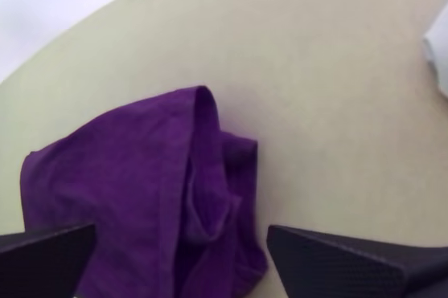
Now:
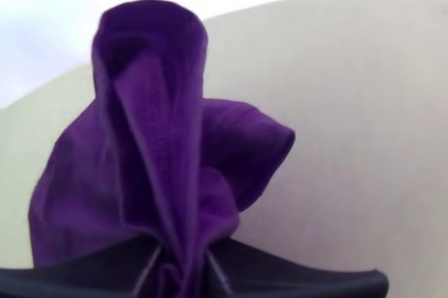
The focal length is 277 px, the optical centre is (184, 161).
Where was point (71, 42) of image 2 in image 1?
[48, 17]
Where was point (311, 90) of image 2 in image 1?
[256, 25]
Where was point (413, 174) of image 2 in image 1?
[358, 91]
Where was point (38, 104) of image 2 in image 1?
[25, 79]
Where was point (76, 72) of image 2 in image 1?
[57, 41]
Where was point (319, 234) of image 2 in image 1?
[271, 150]
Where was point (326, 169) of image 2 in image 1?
[272, 92]
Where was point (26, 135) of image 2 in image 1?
[17, 109]
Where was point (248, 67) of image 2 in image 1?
[200, 13]
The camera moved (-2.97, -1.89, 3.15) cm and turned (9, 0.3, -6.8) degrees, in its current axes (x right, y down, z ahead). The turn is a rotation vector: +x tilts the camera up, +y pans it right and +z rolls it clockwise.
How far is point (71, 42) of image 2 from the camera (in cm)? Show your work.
Match in image 1: (48, 17)
Lens distortion: too large to triangulate
Depth by eye ≈ 51.1 cm
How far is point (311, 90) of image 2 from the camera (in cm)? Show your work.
Match in image 1: (256, 25)
Lens distortion: too large to triangulate
Depth by eye ≈ 20.5 cm
